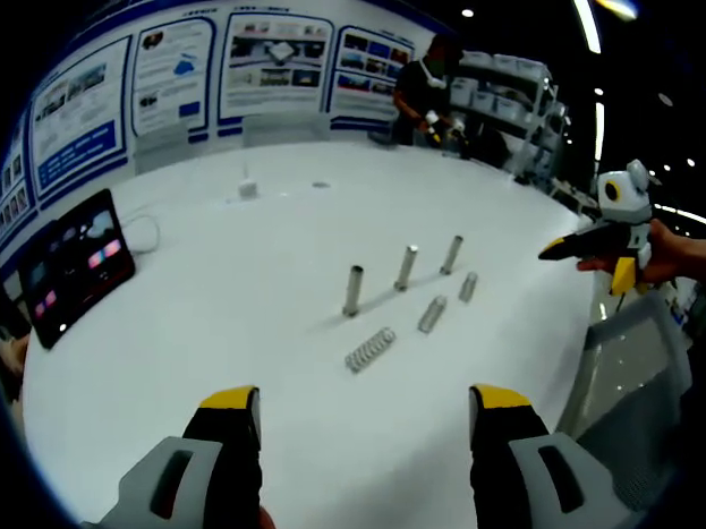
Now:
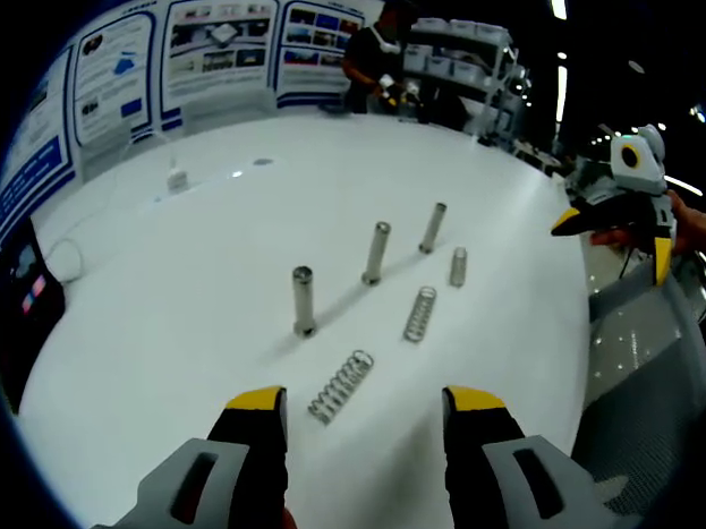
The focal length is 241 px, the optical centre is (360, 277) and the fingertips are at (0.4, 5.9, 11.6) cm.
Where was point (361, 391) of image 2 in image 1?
[382, 358]
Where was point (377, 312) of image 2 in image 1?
[402, 308]
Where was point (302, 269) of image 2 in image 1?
[355, 267]
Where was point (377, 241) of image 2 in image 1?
[407, 259]
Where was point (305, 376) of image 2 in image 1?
[343, 343]
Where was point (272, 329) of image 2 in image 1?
[320, 311]
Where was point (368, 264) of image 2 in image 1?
[400, 275]
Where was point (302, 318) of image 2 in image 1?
[349, 304]
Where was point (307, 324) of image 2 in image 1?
[352, 309]
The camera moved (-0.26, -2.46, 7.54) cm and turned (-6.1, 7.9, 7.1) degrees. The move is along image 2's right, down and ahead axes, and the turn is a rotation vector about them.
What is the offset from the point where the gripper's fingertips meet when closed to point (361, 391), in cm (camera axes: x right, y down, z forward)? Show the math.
In image 1: (382, 358)
Lens distortion: too large to triangulate
Depth: about 14.3 cm
Right of the camera: about 0.1 cm
Down from the camera: about 7.4 cm
From the fingertips = (right, down, depth) - fingertips = (0.1, 7.4, 14.3) - (0.4, 5.9, 11.6) = (-0.3, 1.5, 2.7) cm
Between the fingers? no
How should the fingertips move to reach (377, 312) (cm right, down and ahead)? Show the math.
In image 1: (402, 308)
Lens distortion: small
Without the rotation = (402, 308) rotated by (6.1, -7.9, -7.1) degrees = (370, 279)
Parallax in y = 279 - 312 = -33 px
Pixels from centre = 279 - 277 = 2 px
Depth = (focal length * move down - pixels from centre * move ahead) / parallax = (241 * (-2.46) - 2 * 7.54) / (-33) = (-592.86 - 15.08) / (-33) = -607.94 / (-33) = 18.4 cm
Right of the camera = (x - centre x) * depth / focal length = (377 - 360) * 18.4 / 241 = 1.3 cm
Down from the camera = (y - centre y) * depth / focal length = (312 - 277) * 18.4 / 241 = 2.7 cm
From the fingertips = (right, down, depth) - fingertips = (1.3, 2.7, 18.4) - (0.4, 5.9, 11.6) = (0.9, -3.2, 6.8) cm
Between the fingers? no
